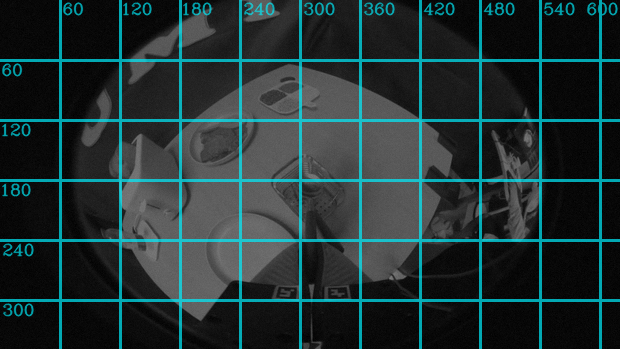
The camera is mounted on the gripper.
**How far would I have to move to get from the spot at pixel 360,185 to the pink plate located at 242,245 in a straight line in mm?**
280 mm

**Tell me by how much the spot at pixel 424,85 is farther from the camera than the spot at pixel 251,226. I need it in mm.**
105 mm

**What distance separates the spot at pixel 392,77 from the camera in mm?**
480 mm

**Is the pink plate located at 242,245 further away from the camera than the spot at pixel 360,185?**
no

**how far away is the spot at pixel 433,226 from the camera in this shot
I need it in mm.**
816 mm

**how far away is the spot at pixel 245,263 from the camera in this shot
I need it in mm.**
251 mm

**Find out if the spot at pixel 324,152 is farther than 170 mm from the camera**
yes

